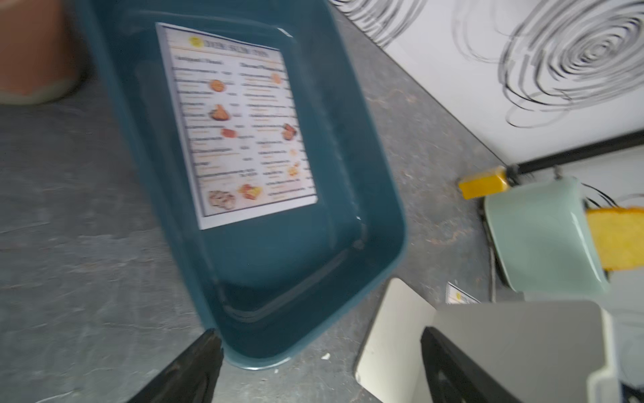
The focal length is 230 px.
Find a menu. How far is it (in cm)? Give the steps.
Pixel: (238, 125)
Edges: (217, 35), (259, 216)
Span in pixels = √((259 - 217)² + (216 - 35)²) = 186 px
Actual span ≈ 20.6 cm
Distance from the camera = focal length · actual span / span in pixels = 230 · 20.6 / 186 = 25.5 cm
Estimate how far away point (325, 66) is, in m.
0.308
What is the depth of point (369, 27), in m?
0.465
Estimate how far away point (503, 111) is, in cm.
58.6
